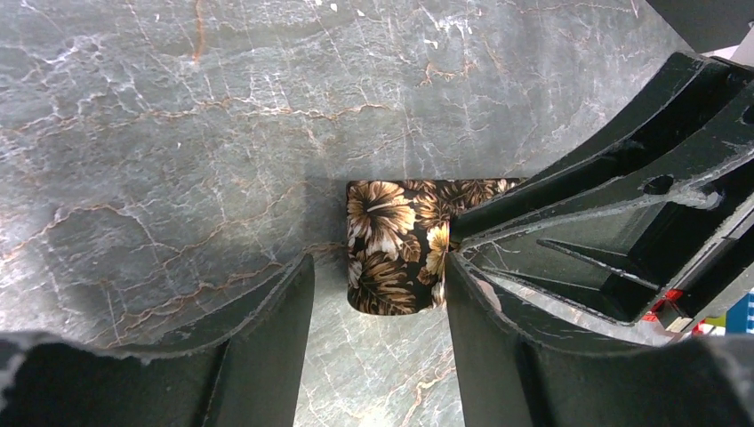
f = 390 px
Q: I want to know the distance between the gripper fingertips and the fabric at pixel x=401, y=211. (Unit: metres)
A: 0.026 metres
